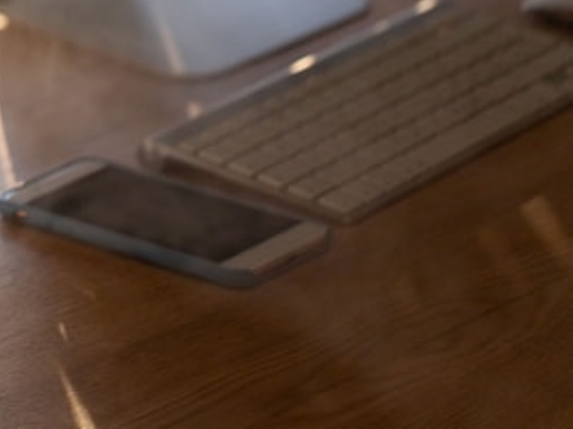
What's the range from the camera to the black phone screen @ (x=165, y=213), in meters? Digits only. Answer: 1.34
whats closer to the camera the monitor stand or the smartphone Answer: smartphone
